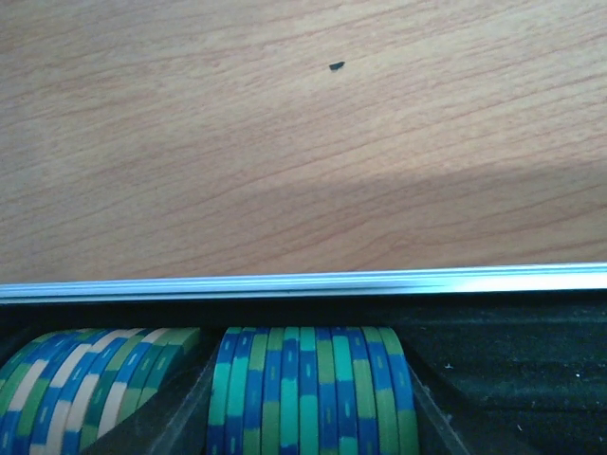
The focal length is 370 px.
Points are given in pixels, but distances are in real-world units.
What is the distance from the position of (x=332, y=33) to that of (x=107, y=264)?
103mm

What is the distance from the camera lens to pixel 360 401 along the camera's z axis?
0.07m

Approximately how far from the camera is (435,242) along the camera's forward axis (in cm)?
10.6

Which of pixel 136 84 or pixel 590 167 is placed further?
pixel 136 84

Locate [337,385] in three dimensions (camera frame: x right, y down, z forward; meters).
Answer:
(0.007, 0.029, 0.069)

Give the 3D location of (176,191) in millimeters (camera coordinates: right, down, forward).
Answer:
(-40, -12, 119)

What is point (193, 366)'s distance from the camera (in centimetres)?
7.6

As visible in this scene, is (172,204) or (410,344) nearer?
(410,344)

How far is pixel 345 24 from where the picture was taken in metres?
0.12

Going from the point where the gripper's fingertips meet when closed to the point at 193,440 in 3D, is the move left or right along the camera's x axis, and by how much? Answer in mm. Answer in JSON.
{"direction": "left", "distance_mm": 21}

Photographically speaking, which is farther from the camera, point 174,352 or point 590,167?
point 590,167

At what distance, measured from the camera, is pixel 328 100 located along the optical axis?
0.12 m

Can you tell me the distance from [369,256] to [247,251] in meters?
0.04

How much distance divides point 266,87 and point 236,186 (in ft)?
0.11

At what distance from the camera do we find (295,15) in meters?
0.12

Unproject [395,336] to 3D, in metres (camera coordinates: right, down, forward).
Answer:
(0.020, 0.023, 0.080)

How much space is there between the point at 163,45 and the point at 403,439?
0.13 metres

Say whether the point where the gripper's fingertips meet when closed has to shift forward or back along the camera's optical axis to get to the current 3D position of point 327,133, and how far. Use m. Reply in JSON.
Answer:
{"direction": "forward", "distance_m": 0.019}

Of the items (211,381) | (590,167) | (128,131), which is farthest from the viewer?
(128,131)

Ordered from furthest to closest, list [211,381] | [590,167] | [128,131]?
[128,131] > [590,167] > [211,381]

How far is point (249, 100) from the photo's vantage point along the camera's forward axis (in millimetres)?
118

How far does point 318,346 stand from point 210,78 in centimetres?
9.2

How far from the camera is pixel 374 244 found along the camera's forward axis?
10.9cm

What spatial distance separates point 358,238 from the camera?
10.9cm

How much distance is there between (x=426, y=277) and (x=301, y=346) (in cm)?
3.5

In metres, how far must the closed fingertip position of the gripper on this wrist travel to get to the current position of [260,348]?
0.02

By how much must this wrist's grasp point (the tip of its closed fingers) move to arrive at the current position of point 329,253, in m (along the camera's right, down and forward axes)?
(0.007, -0.027, 0.015)
